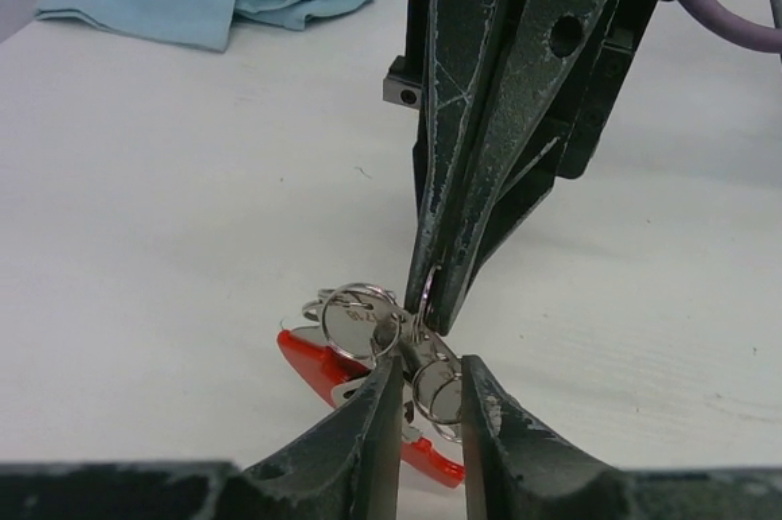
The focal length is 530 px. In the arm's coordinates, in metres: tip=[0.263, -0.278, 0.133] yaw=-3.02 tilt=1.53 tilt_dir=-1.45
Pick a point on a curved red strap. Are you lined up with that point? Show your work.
Curved red strap: pixel (320, 367)
Going straight down, the gripper lands at: (430, 369)
Error right in the image ≈ -0.039 m
Error up in the image ≈ 0.017 m
Image right, in the arm's axes = (cos(yaw), sin(yaw)) = (cos(-3.02), sin(-3.02)) = (-0.993, -0.121)
Image up, in the arm's axes = (-sin(yaw), cos(yaw)) = (0.121, -0.993)
Move = error right × image right + error up × image up = -0.039 × (-0.993, -0.121) + 0.017 × (0.121, -0.993) = (0.041, -0.012) m
Goal = tip + move = (0.263, -0.278) + (0.041, -0.012) = (0.304, -0.290) m
Length of the move = √(0.041² + (-0.012)²) = 0.043 m
Lined up (within 0.02 m)? 0.043 ≥ 0.02, so no
